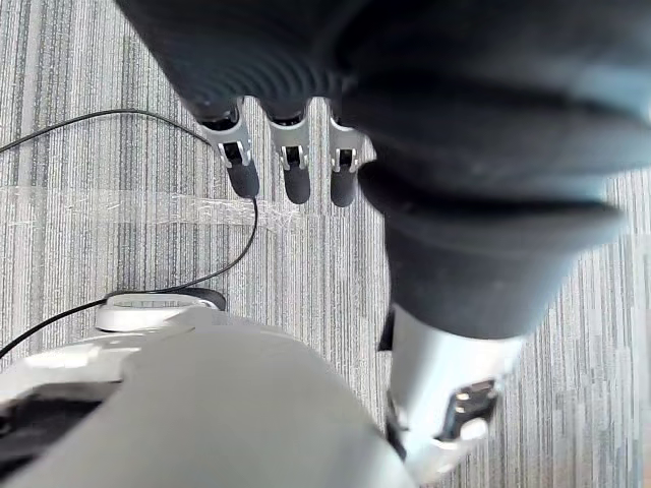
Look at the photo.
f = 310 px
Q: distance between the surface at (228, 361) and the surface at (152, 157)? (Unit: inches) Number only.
23.5
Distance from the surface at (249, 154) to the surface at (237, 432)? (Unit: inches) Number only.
4.5
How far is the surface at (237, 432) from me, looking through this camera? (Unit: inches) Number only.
2.4
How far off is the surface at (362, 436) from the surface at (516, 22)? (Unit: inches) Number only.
3.2
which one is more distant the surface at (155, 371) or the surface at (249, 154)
surface at (249, 154)
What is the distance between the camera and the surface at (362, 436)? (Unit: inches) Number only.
2.9
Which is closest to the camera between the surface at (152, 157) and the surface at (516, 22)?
surface at (516, 22)
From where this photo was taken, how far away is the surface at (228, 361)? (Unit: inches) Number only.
3.2
